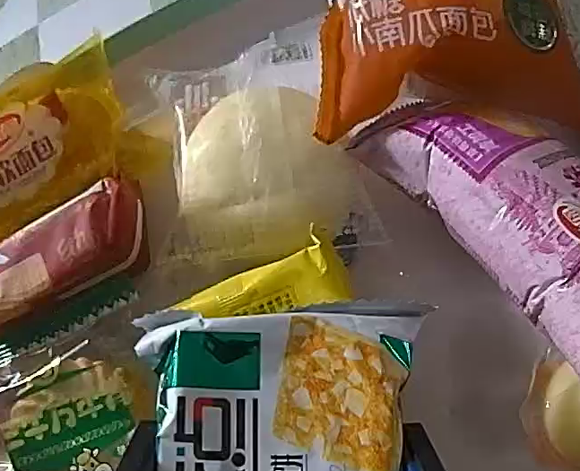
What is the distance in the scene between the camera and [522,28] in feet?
0.46

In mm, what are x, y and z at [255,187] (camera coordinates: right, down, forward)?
(-10, -14, 161)

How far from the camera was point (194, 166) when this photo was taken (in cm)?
16.7

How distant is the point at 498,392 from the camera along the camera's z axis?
0.16 meters

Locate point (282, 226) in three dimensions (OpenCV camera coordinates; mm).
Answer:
(-2, -3, 161)

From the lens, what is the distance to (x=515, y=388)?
0.516 feet

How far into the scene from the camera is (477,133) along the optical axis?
0.473ft

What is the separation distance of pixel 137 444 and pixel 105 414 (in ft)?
0.20

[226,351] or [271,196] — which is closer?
[226,351]

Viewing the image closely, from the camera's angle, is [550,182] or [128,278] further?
[128,278]

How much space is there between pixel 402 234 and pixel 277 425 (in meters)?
0.10

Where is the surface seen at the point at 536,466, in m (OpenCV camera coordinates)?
(0.077, 0.069, 0.147)

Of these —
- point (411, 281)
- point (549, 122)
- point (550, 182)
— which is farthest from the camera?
point (411, 281)

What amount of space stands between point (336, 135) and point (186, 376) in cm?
8.4

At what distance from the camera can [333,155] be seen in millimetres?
160

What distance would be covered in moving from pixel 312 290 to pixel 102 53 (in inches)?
5.42

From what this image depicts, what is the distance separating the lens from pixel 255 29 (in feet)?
0.75

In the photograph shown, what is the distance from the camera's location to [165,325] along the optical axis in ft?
0.39

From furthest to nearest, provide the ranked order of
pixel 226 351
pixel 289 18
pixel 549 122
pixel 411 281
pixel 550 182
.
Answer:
pixel 289 18, pixel 411 281, pixel 549 122, pixel 550 182, pixel 226 351

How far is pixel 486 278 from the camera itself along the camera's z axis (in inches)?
6.77

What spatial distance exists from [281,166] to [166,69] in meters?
0.10

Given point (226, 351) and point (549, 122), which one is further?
point (549, 122)

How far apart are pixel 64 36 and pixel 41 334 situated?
0.596 ft
